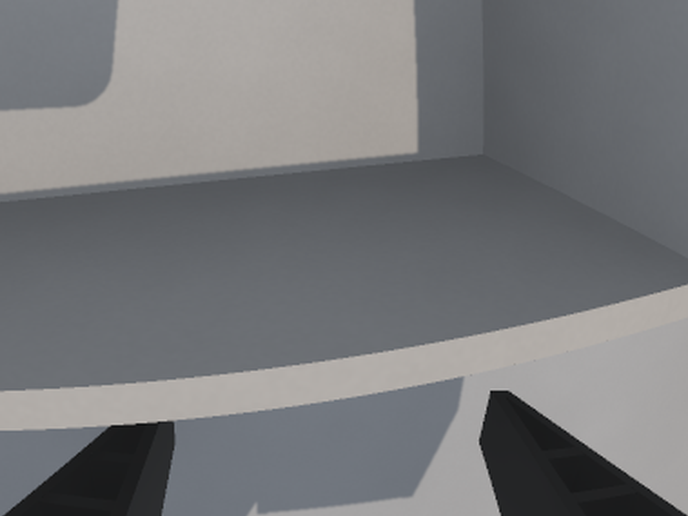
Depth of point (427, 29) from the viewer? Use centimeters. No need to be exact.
Close to 9 cm.

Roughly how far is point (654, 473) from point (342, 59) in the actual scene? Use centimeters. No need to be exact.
Just about 14 cm.

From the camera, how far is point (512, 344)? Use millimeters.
Approximately 48 mm.

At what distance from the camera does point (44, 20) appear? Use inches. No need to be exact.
Roughly 3 in.

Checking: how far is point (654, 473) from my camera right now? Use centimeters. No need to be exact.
15 cm from the camera.

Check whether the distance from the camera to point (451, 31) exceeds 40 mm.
yes

